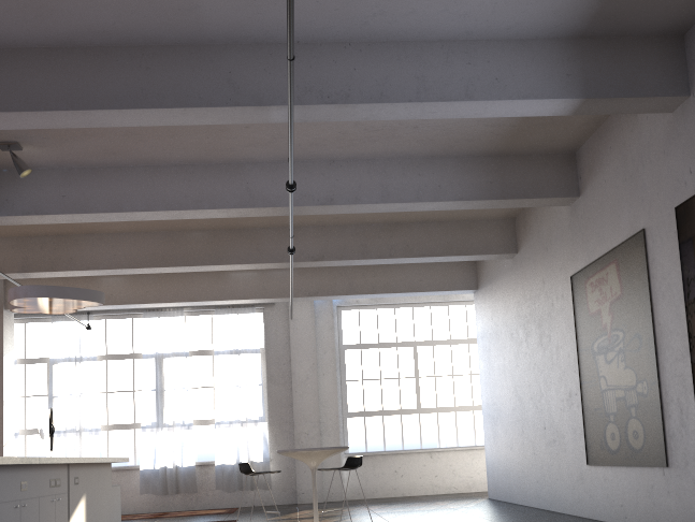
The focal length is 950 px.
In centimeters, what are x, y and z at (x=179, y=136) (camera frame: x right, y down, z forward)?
(-161, -119, 931)

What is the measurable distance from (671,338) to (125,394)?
12.4m

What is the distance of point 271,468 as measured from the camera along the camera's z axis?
17797mm

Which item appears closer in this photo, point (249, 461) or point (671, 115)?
point (671, 115)

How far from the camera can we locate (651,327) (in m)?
8.34

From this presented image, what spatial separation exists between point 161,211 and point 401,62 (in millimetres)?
3672

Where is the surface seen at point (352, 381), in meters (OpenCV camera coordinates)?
(0.11, 2.37, 18.51)

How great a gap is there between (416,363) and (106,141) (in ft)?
34.4

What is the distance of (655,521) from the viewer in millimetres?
8348

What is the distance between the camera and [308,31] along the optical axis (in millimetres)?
7192

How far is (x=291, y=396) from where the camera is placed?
59.4 feet

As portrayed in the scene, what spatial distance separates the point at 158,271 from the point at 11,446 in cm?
459

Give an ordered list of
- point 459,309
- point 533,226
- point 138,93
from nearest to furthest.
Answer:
point 138,93 → point 533,226 → point 459,309

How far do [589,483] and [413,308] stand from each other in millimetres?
8864

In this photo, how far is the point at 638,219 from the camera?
28.2ft

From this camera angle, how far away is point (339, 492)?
58.3 ft

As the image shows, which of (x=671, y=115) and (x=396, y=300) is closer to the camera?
(x=671, y=115)

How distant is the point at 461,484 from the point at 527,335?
250 inches

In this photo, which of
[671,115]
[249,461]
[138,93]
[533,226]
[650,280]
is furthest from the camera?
[249,461]

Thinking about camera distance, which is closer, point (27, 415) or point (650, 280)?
point (650, 280)

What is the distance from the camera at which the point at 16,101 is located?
281 inches

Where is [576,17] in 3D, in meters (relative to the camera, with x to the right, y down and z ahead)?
(1.71, -1.81, 7.16)

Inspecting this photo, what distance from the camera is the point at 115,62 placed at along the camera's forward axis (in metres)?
7.24
